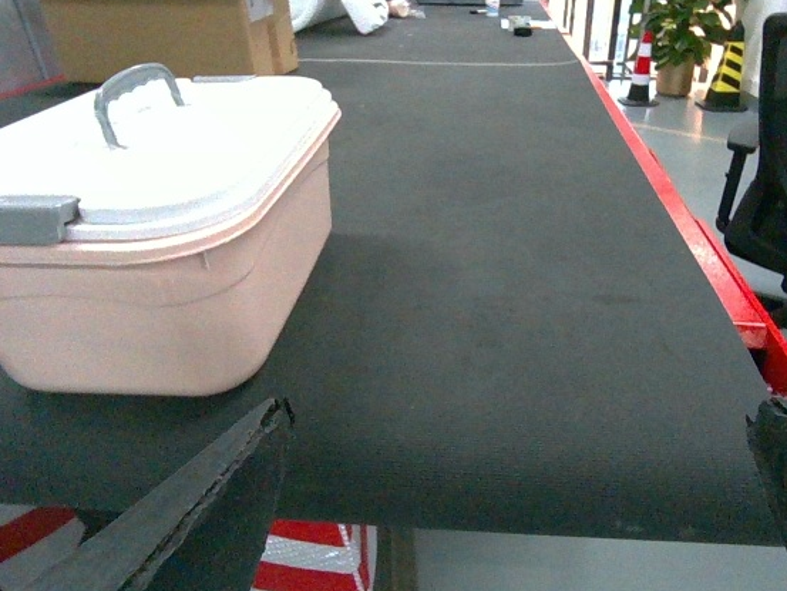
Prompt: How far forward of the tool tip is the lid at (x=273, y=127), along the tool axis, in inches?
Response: 14.7 in

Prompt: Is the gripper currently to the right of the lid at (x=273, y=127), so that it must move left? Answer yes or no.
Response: Yes

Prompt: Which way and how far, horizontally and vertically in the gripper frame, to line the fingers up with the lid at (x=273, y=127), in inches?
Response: Left by 6.4 in; down by 1.8 in

